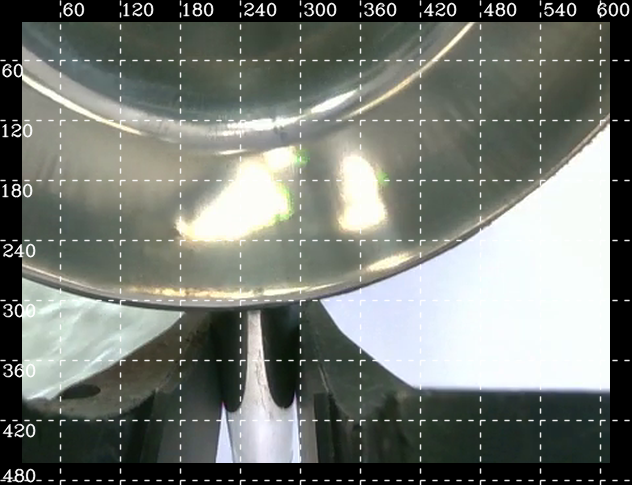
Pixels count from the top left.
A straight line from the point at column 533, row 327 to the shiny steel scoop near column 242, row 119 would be 35.1 centimetres long.
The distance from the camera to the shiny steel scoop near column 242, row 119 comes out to 11.1 centimetres.
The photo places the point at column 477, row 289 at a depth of 43.5 centimetres.
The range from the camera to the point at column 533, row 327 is 40.0 centimetres.
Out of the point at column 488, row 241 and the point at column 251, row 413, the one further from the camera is the point at column 488, row 241.
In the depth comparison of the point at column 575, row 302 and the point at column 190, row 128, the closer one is the point at column 190, row 128.
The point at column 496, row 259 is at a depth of 44.0 centimetres.
